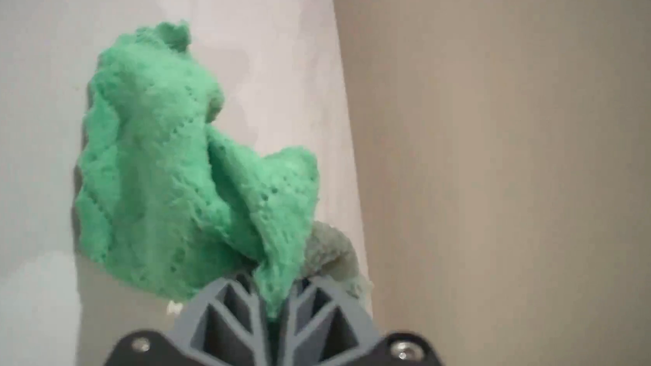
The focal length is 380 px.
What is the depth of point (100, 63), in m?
0.144
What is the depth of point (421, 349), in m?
0.067
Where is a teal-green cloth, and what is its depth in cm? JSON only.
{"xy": [180, 207], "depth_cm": 10.9}
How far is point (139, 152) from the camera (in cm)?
12.0
